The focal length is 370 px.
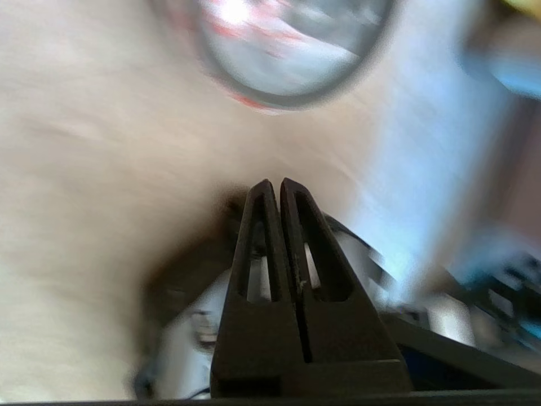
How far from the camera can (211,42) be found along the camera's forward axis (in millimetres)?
354

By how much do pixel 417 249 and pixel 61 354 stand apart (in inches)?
43.59

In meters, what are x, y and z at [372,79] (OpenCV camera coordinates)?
(0.232, -0.283, 0.860)

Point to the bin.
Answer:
(281,105)

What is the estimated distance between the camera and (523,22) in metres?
0.795

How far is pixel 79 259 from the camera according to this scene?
2.244 feet

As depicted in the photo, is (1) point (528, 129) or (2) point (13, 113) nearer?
(2) point (13, 113)

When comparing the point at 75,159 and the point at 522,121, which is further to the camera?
the point at 522,121

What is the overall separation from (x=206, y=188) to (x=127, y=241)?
193 millimetres

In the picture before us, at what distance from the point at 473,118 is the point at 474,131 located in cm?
4.6

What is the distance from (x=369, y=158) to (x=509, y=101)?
1.726 feet

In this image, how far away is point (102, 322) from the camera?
0.781m

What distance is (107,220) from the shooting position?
67.4 centimetres

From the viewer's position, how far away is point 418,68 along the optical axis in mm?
927

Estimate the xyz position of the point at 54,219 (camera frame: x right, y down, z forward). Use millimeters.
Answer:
(-388, 30, 624)

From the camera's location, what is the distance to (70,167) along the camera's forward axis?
0.595m

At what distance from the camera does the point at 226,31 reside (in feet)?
1.182

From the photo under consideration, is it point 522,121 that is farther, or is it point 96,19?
point 522,121
